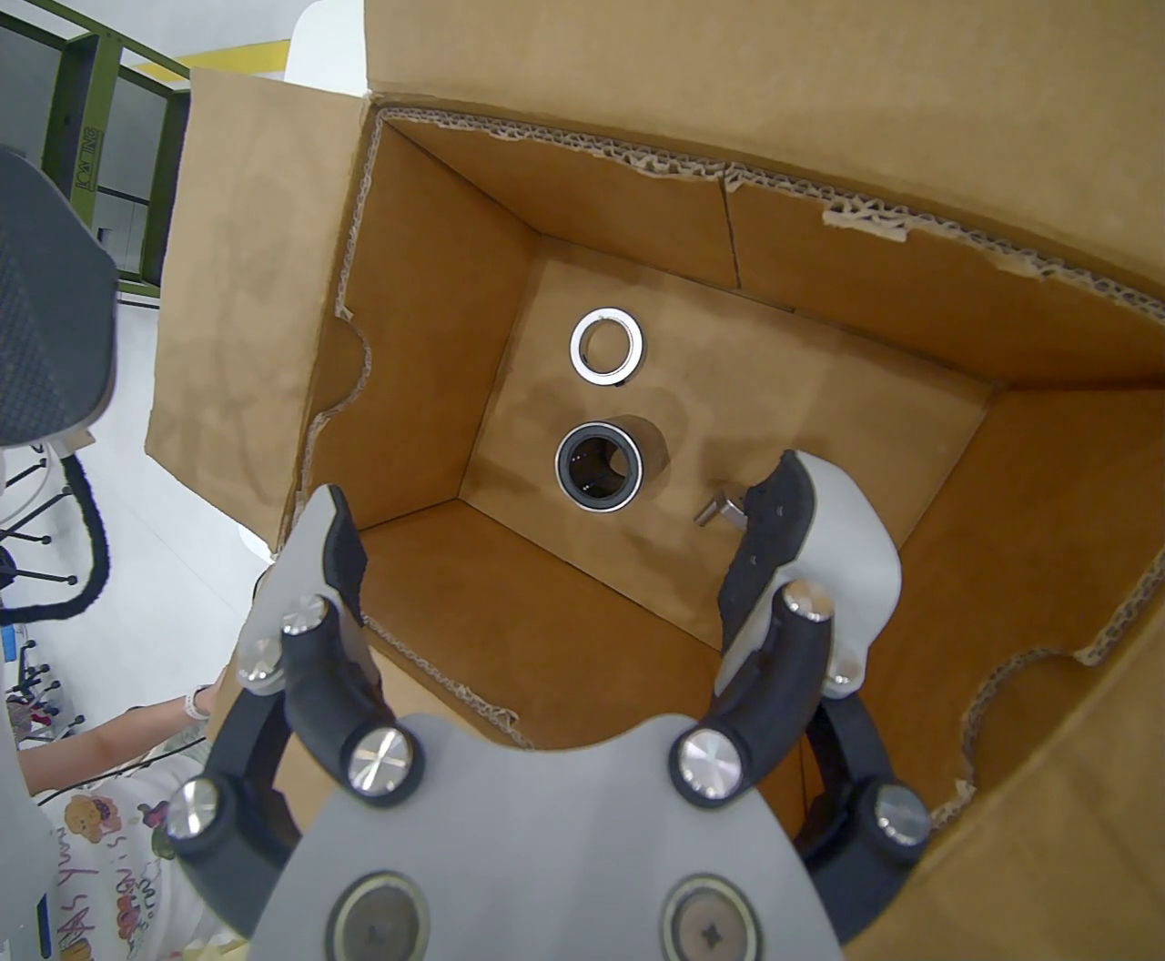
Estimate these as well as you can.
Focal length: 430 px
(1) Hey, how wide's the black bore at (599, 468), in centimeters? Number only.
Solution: 4.9
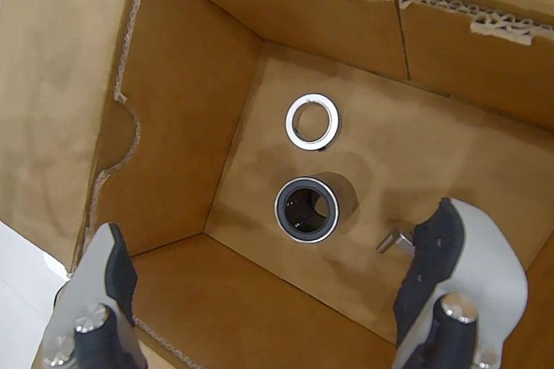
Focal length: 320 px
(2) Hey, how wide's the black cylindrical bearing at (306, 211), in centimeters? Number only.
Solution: 4.8
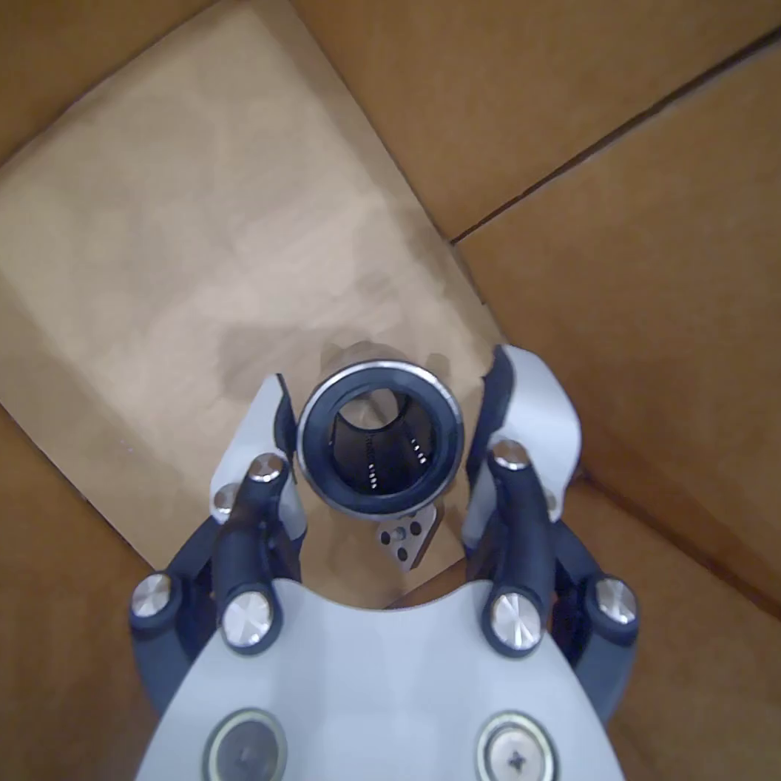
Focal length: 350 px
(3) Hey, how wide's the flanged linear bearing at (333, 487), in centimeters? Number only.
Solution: 4.9
